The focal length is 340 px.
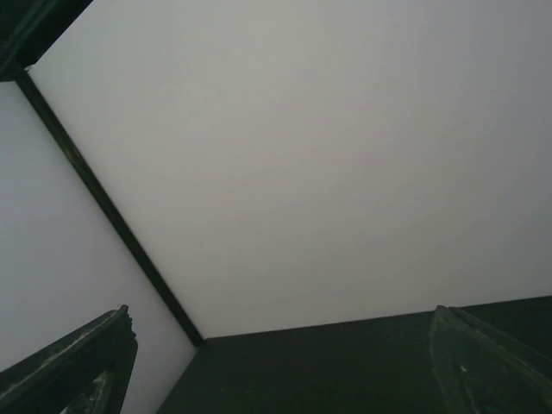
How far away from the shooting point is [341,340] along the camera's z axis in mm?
804

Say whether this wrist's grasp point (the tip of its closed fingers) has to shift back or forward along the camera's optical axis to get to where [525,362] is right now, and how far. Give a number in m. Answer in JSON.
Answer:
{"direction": "back", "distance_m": 0.035}

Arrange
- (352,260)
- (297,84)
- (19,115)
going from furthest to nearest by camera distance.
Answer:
(19,115) → (352,260) → (297,84)

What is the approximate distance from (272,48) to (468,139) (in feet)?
1.31

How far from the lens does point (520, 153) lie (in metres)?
0.58

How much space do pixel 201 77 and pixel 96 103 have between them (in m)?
0.33

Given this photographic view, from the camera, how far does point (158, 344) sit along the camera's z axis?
3.381 feet

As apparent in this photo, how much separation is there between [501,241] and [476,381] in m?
0.71

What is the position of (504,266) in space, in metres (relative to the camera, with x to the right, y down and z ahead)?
(0.471, 0.118, 0.679)

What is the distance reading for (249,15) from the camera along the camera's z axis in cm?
63.5

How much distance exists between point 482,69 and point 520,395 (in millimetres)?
626

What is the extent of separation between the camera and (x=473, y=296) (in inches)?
28.82

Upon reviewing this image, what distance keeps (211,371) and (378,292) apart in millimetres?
506

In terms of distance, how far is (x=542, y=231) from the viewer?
0.62 meters

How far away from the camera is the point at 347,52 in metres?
0.60

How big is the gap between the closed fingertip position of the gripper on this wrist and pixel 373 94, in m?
0.61

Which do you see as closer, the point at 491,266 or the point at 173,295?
the point at 491,266

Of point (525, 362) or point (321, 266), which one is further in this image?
point (321, 266)

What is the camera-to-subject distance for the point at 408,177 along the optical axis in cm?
66.7

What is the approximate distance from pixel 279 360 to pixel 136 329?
0.44 meters

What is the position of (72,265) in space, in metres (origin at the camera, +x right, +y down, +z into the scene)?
(-0.531, 0.152, 0.890)

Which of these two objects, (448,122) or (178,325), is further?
(178,325)

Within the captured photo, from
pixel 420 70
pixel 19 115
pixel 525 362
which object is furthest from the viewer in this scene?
pixel 19 115

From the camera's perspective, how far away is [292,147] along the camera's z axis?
72.5 centimetres

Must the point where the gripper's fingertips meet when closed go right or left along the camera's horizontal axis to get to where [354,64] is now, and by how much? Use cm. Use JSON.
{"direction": "right", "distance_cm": 14.7}

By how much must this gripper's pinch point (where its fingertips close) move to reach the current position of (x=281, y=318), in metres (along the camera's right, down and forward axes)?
(0.024, 0.286, 0.879)

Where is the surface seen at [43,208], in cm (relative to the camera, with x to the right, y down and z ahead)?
(-59.6, 0.1, 87.0)
